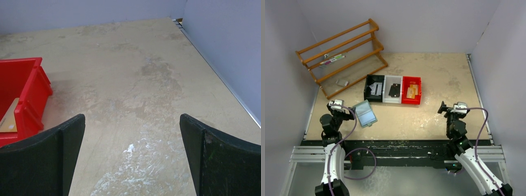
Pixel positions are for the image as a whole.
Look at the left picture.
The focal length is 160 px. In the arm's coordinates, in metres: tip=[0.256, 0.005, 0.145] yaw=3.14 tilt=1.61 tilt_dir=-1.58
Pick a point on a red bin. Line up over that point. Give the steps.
Red bin: at (28, 81)
Spot straight below the gripper: (134, 168)
Offset right in the picture ≈ -0.182 m
Offset up in the picture ≈ 0.121 m
Picture right, in the arm's axes = (cos(yaw), sin(yaw)) = (cos(3.14), sin(3.14)) = (-1.000, 0.002)
Picture up, in the arm's axes = (-sin(yaw), cos(yaw)) = (-0.002, -1.000)
Move = offset right × picture right + offset up × picture up = -0.182 × (-1.000, 0.002) + 0.121 × (-0.002, -1.000) = (0.182, -0.121) m
Goal = tip + move = (0.256, 0.005) + (0.182, -0.121) = (0.438, -0.116) m
Distance to move = √(0.182² + (-0.121)²) = 0.219 m
Already lined up (within 0.02 m)? 0.219 ≥ 0.02, so no
